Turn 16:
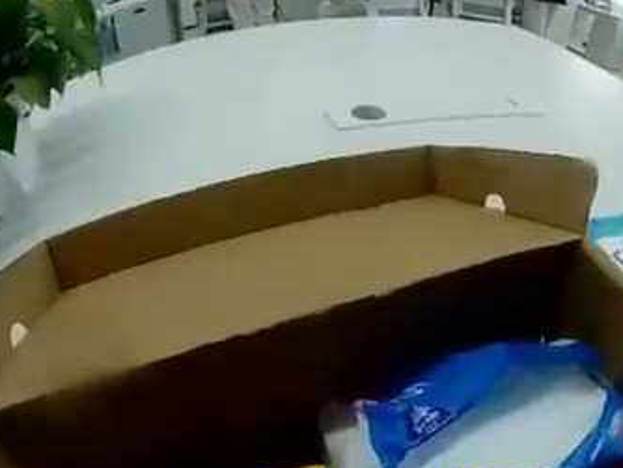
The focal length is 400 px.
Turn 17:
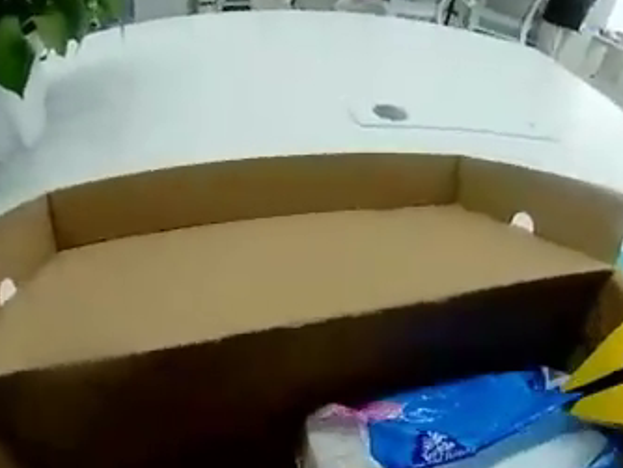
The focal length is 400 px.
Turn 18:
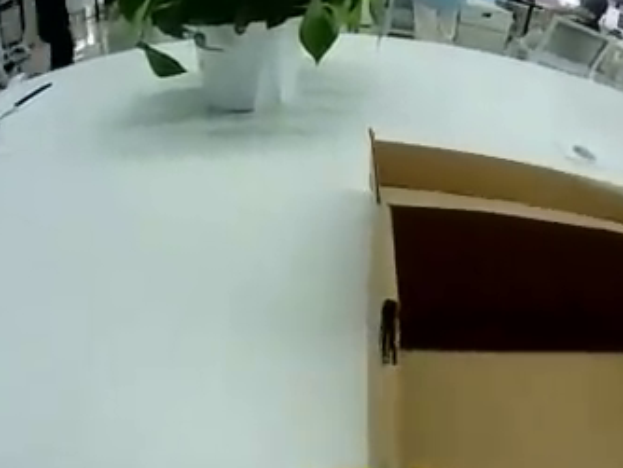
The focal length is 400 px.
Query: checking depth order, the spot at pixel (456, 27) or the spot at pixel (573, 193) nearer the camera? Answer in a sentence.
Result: Of the spot at pixel (456, 27) and the spot at pixel (573, 193), the camera is closer to the spot at pixel (573, 193).
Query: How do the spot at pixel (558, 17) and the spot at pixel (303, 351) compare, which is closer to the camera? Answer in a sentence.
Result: Comparing the spot at pixel (558, 17) with the spot at pixel (303, 351), the nearer to the camera is the spot at pixel (303, 351).
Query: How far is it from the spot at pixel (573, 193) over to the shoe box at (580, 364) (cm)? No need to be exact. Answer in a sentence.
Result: Measured point to point, the spot at pixel (573, 193) and the shoe box at (580, 364) are 19 cm apart.
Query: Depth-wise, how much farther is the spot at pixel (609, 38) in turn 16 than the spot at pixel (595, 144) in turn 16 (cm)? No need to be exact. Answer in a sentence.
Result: The depth offset of the spot at pixel (609, 38) in turn 16 relative to the spot at pixel (595, 144) in turn 16 is 246 cm.
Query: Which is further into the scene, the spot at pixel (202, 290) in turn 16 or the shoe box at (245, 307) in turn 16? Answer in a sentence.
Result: Measured from the camera, the farther of the spot at pixel (202, 290) in turn 16 and the shoe box at (245, 307) in turn 16 is the spot at pixel (202, 290) in turn 16.
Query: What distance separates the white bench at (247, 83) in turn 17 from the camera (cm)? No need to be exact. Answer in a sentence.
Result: The photo places the white bench at (247, 83) in turn 17 at a depth of 47 cm.
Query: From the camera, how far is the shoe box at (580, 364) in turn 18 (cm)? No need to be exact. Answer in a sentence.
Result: Seen from the camera, the shoe box at (580, 364) in turn 18 lies at a depth of 19 cm.
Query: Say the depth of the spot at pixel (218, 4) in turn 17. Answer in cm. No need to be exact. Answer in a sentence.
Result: From where the picture was taken, the spot at pixel (218, 4) in turn 17 is about 248 cm away.
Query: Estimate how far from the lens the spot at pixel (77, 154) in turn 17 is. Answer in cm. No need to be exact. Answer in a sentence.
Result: The camera is separated from the spot at pixel (77, 154) in turn 17 by 35 cm.
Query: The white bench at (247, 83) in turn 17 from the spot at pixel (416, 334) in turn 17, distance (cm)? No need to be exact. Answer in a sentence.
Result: Measured in 3D, the distance from the white bench at (247, 83) in turn 17 to the spot at pixel (416, 334) in turn 17 is 43 cm.
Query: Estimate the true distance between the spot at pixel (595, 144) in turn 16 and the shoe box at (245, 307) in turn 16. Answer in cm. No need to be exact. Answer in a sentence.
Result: The direct distance between the spot at pixel (595, 144) in turn 16 and the shoe box at (245, 307) in turn 16 works out to 48 cm.
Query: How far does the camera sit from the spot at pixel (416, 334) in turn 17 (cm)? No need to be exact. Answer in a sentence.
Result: Measured from the camera, the spot at pixel (416, 334) in turn 17 is 13 cm away.
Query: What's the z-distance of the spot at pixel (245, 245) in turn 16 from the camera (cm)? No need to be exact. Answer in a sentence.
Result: Measured from the camera, the spot at pixel (245, 245) in turn 16 is 24 cm away.
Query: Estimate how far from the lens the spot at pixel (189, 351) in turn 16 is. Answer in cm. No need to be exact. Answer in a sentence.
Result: Along the camera's viewing axis, the spot at pixel (189, 351) in turn 16 is 12 cm out.
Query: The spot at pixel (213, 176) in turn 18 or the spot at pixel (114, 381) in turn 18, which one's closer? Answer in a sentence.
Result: Between the spot at pixel (114, 381) in turn 18 and the spot at pixel (213, 176) in turn 18, the lens is nearest to the spot at pixel (114, 381) in turn 18.
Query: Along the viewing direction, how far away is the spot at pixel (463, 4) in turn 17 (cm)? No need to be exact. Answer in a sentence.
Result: The distance from the camera to the spot at pixel (463, 4) in turn 17 is 274 cm.
